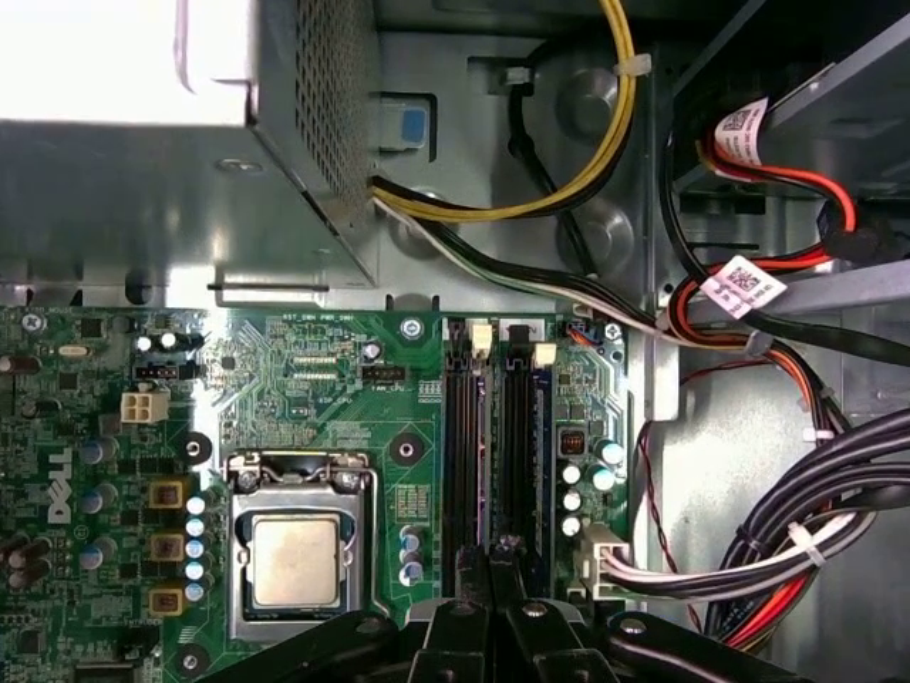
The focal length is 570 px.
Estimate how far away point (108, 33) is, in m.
0.06
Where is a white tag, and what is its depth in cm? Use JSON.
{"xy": [737, 131], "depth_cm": 15.0}
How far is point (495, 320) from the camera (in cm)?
20.4
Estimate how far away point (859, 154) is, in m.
0.17
